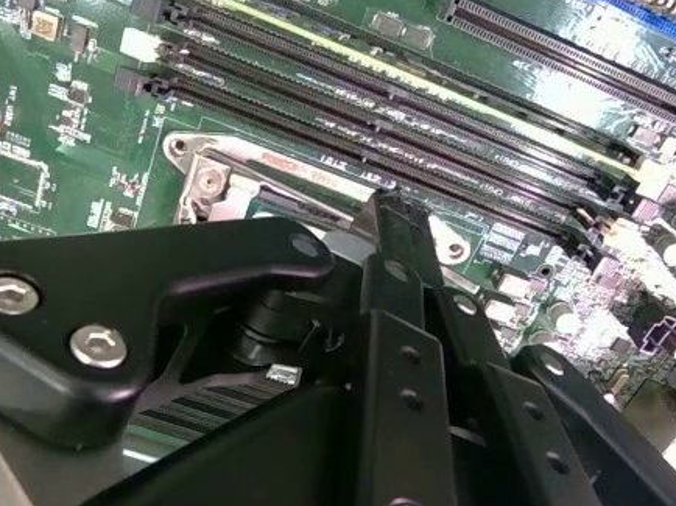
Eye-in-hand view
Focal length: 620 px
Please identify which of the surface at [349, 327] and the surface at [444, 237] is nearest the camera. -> the surface at [349, 327]
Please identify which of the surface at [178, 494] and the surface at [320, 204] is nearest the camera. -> the surface at [178, 494]
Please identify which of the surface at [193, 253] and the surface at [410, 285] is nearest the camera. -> the surface at [193, 253]
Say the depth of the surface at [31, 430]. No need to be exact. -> 71 mm
